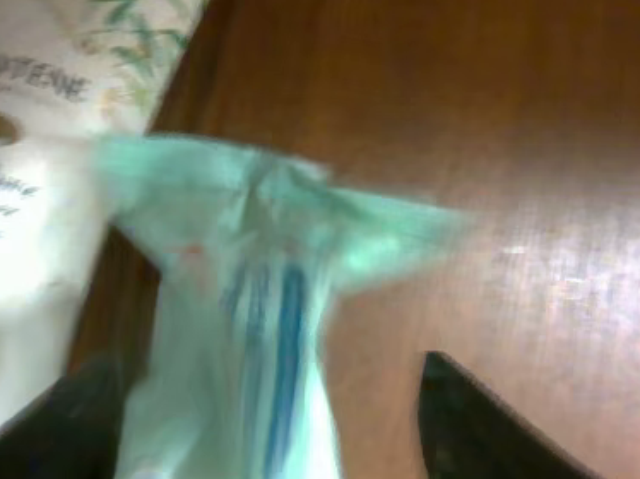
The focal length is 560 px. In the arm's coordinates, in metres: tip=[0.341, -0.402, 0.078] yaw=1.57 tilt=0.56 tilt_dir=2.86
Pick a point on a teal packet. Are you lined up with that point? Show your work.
Teal packet: at (266, 240)
Spot straight below the gripper: (228, 323)
Error right in the image ≈ 0.010 m
Error up in the image ≈ 0.023 m
Image right, in the arm's axes = (cos(yaw), sin(yaw)) = (cos(1.57), sin(1.57)) = (0.001, 1.000)
Image up, in the arm's axes = (-sin(yaw), cos(yaw)) = (-1.000, 0.001)
Move = error right * image right + error up * image up = 0.010 * (0.001, 1.000) + 0.023 * (-1.000, 0.001) = (-0.023, 0.010) m
Goal = tip + move = (0.341, -0.402) + (-0.023, 0.010) = (0.318, -0.392) m
Distance to move = sqrt((-0.023)^2 + 0.010^2) = 0.025 m
Lined up (within 0.02 m)? 0.025 >= 0.02, so no
